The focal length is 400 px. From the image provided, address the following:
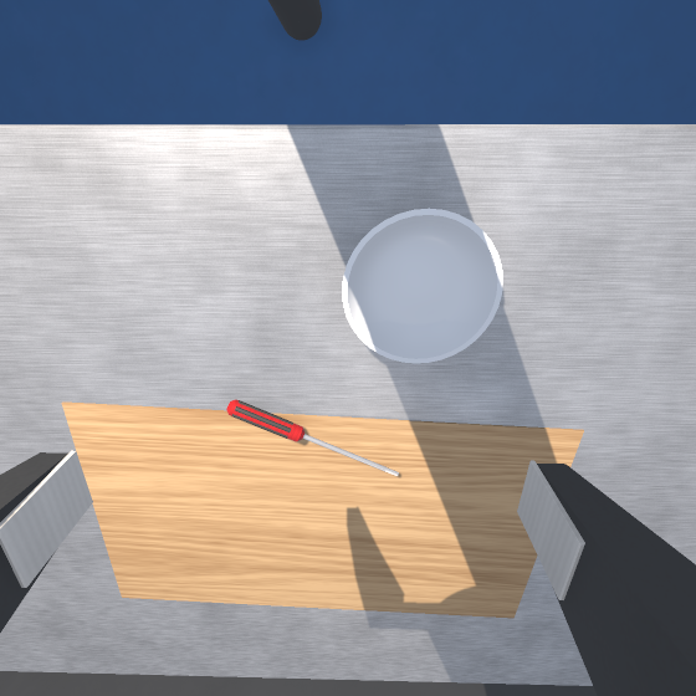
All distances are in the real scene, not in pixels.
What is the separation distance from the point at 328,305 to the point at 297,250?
3.6cm

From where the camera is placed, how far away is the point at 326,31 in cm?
87.0

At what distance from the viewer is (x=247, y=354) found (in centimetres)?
25.3

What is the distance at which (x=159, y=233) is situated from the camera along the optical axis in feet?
0.727

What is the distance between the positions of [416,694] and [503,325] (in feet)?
1.964

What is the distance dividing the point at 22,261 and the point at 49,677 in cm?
68.4

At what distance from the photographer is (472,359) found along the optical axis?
0.825 ft

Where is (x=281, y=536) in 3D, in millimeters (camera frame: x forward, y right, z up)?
(322, -54, -152)

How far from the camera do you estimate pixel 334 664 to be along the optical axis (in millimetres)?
402

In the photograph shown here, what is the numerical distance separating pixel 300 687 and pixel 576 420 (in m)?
0.576

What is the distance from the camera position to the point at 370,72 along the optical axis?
901 mm

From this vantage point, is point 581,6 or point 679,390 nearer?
point 679,390

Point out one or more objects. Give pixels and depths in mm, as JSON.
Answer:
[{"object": "screwdriver", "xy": [287, 429], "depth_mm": 263}, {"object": "bowl", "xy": [421, 286], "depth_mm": 227}]

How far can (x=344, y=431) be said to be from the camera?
10.87 inches

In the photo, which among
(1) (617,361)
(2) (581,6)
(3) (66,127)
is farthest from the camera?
(2) (581,6)

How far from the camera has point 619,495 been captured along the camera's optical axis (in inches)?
11.70

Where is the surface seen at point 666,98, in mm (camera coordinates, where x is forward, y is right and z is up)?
(910, 728, 569)
